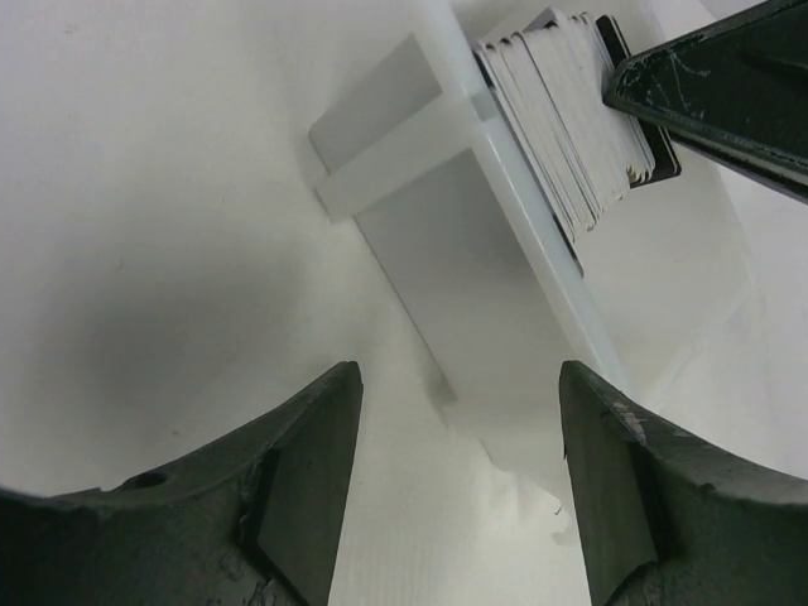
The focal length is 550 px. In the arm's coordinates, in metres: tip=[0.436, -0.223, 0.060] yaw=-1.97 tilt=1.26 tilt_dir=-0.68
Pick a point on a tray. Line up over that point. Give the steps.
Tray: at (466, 253)
Going straight down, the gripper lands at: (367, 389)
Error right in the picture ≈ 0.002 m
Error up in the picture ≈ 0.036 m
Picture right, in the arm's axes = (cos(yaw), sin(yaw)) = (cos(-1.97), sin(-1.97)) = (-0.389, -0.921)
Picture up, in the arm's axes = (-sin(yaw), cos(yaw)) = (0.921, -0.389)
Move = error right × picture right + error up × picture up = 0.002 × (-0.389, -0.921) + 0.036 × (0.921, -0.389) = (0.032, -0.016) m
Goal = tip + move = (0.436, -0.223) + (0.032, -0.016) = (0.468, -0.239) m
Distance to move = √(0.032² + (-0.016)²) = 0.036 m
Lined up already (within 0.02 m)? 0.036 ≥ 0.02, so no
